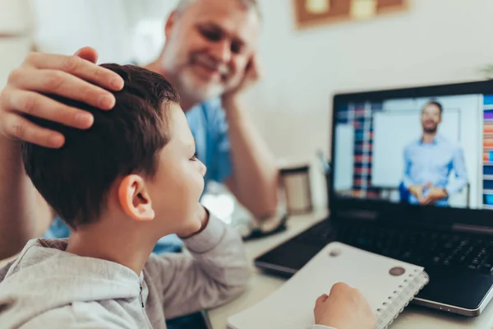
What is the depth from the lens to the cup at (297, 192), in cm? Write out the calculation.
Opposite edges: (293, 165), (297, 214)
Actual size across the view ~ 12.2 cm
Size in pixels = sqrt((297 - 293)**2 + (214 - 165)**2) = 49 px
Focal length ~ 430 px
Distance from the camera = focal length * actual size / size in pixels = 430 * 12.2 / 49 = 107.1 cm
